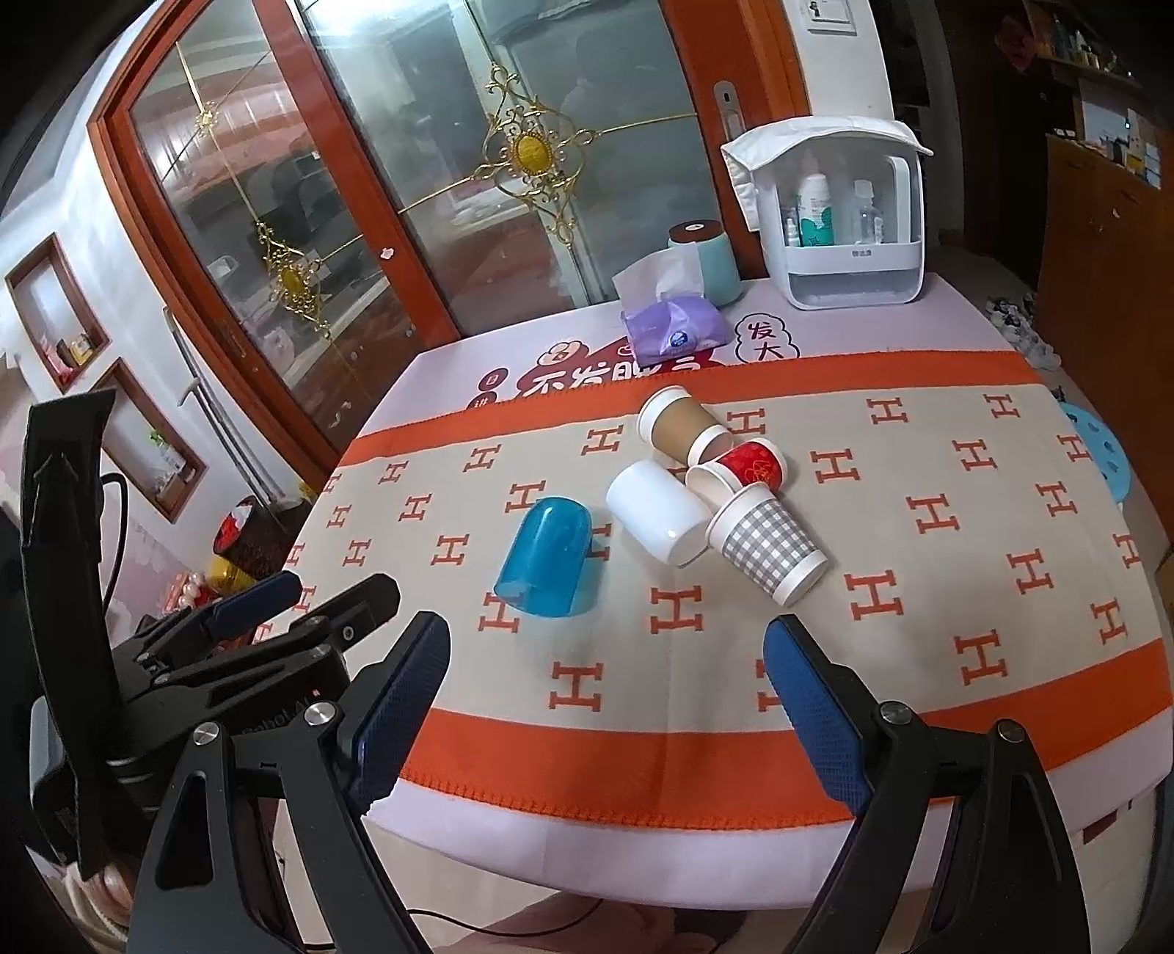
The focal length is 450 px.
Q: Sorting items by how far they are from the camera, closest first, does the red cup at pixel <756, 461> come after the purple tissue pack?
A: No.
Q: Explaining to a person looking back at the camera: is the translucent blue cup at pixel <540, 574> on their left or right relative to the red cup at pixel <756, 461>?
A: Right.
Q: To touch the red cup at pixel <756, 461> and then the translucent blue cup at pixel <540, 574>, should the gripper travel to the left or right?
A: Left.
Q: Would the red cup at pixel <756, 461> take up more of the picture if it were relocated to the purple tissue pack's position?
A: No.
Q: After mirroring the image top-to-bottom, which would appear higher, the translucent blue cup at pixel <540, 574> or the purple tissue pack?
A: The translucent blue cup.
